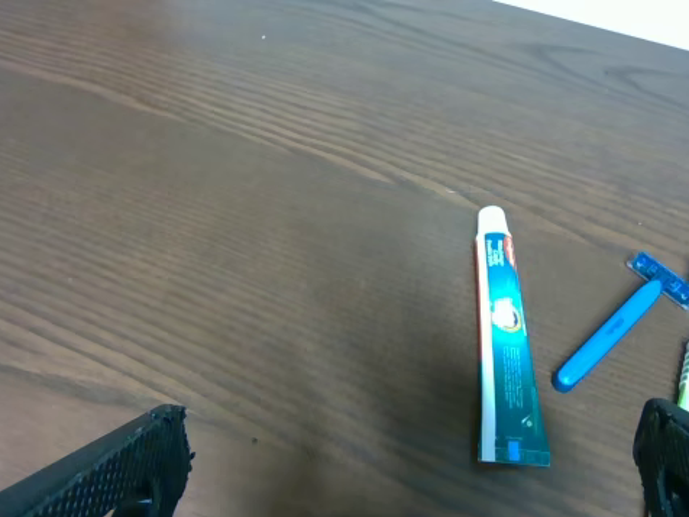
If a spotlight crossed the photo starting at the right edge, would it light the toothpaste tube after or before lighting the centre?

Before.

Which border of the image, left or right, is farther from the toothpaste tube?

Left.

